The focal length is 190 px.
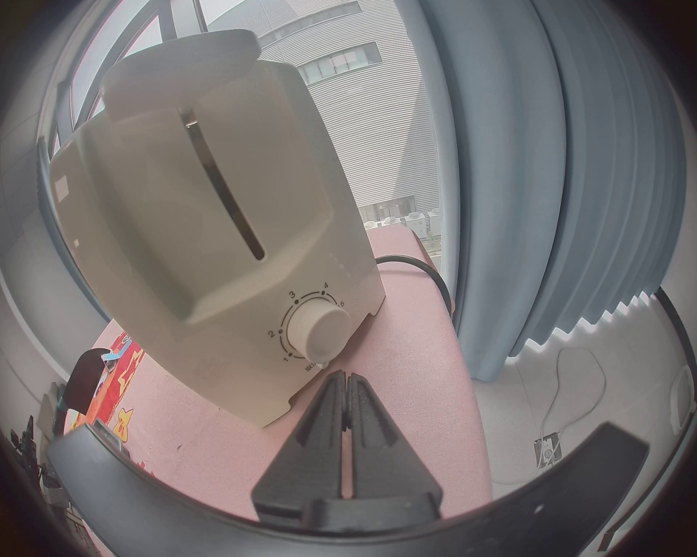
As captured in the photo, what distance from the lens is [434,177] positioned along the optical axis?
46.1 cm

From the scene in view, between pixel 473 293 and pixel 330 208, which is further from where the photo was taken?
pixel 473 293

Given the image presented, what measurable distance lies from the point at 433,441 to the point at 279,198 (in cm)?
12.3

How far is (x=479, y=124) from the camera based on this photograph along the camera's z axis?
0.208 metres

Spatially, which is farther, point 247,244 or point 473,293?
point 473,293

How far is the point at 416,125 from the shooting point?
375mm

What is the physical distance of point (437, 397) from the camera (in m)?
0.078

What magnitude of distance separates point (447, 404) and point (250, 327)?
9.6cm

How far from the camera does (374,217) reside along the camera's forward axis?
1.863ft

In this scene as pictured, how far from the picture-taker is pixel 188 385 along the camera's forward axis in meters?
0.052

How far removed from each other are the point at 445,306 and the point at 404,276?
4.7 cm

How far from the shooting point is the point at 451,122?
0.234 m

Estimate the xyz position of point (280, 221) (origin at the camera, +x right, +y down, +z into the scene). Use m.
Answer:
(-0.027, -0.022, 0.070)

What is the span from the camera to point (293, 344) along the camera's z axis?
0.079 m

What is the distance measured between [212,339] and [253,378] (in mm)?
28

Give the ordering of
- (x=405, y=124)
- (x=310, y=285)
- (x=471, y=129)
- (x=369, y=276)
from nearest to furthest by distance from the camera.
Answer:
(x=310, y=285)
(x=369, y=276)
(x=471, y=129)
(x=405, y=124)

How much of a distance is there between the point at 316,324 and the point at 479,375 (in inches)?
32.96

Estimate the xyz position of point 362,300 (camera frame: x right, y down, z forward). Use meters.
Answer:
(0.009, 0.014, 0.118)

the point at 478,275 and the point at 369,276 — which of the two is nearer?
the point at 369,276

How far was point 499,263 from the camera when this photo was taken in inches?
13.54

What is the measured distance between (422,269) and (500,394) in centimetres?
86.5

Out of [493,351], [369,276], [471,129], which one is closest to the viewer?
[369,276]

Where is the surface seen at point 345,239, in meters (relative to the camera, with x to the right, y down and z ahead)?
(-0.002, -0.019, 0.094)
